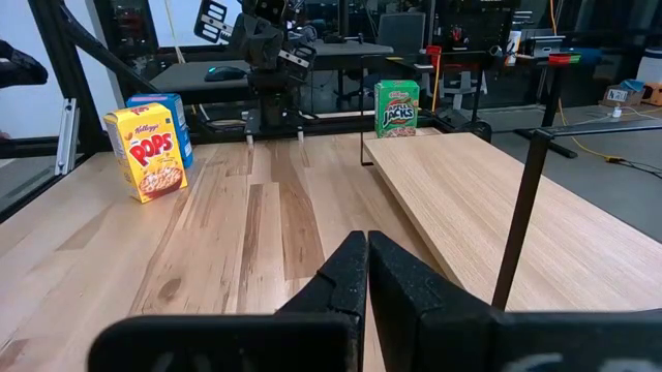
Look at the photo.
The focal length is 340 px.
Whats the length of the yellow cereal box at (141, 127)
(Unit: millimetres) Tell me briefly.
Looks like 128 millimeters.
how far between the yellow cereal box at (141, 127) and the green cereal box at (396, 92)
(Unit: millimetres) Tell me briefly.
About 416 millimeters apart.
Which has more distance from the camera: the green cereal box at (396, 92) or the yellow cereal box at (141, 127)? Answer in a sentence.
I think the green cereal box.
